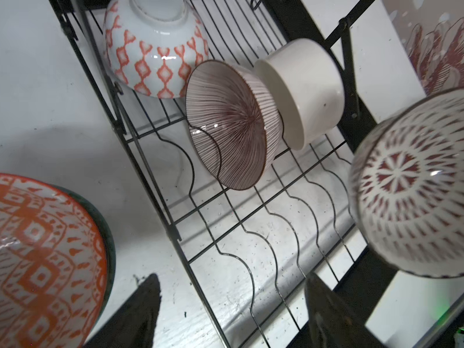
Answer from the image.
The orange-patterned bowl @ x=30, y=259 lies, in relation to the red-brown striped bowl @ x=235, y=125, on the left side of it in the image.
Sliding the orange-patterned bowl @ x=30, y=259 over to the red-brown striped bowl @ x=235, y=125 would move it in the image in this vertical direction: up.
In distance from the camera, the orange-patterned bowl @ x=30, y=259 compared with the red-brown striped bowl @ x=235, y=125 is closer.
